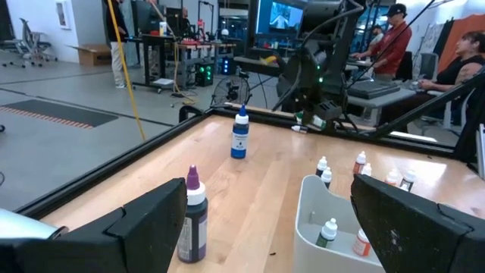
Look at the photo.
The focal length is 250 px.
**Does the TCP fall short of the small bottle near (241, 122) after 70cm along its heading? Answer in JSON.**
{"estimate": false}

**Hey, is the hand aimed at the small bottle near (241, 122) to within about 3cm? Answer in JSON.**
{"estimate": false}

